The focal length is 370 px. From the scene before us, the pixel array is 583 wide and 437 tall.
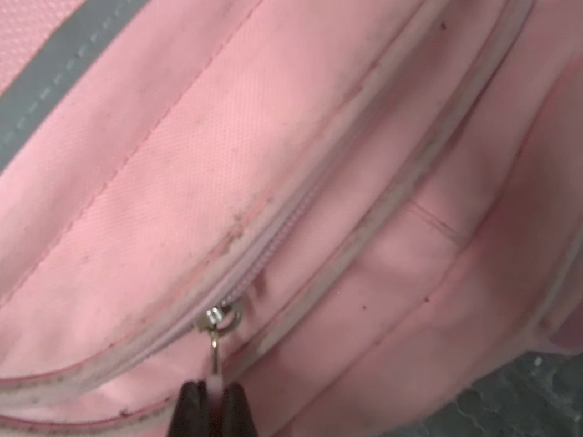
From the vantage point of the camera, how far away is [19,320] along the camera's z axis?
0.237 ft

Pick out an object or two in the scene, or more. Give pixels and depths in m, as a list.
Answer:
- metal slider (221, 318): 0.094 m

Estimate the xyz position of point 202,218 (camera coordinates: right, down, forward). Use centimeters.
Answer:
(-2.0, 0.0, 8.0)

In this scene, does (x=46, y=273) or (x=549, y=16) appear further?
(x=549, y=16)

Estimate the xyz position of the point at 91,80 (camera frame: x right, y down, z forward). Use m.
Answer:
(-0.039, -0.025, 0.066)

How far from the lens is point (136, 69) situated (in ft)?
0.23

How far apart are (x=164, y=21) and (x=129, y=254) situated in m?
0.05

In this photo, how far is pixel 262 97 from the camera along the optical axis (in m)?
0.08

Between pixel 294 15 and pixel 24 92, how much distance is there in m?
0.06

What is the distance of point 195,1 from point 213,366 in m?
0.08

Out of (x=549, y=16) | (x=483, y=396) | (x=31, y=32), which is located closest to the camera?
(x=31, y=32)

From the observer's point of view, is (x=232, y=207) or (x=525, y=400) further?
(x=525, y=400)

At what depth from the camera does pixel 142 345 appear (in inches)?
3.18

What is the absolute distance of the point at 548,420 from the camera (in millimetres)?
197

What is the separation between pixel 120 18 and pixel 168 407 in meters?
0.09

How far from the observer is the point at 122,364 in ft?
0.27

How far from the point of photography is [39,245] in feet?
0.23

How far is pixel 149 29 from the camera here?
2.71 inches
